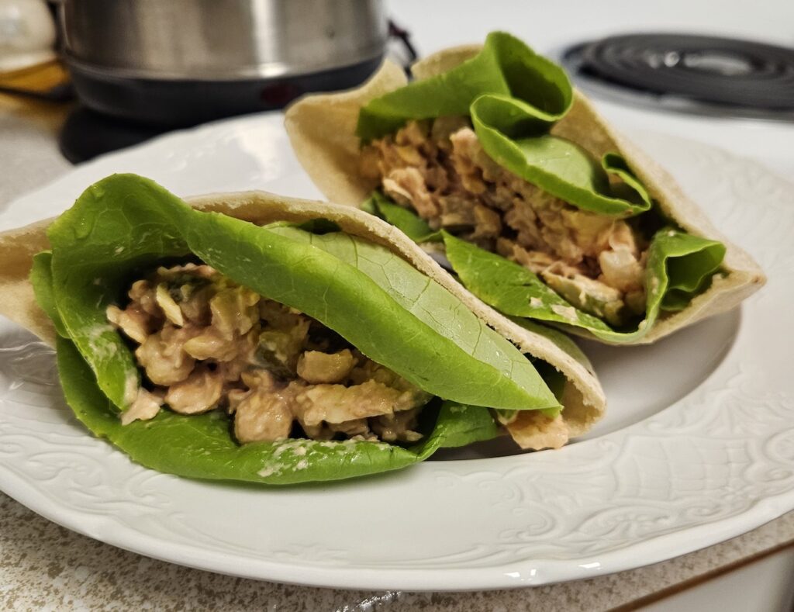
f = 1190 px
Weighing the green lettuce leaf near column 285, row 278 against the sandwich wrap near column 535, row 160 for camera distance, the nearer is the green lettuce leaf.
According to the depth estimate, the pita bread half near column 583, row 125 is 354 mm from the camera.
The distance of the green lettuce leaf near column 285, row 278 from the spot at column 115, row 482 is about 60 mm.
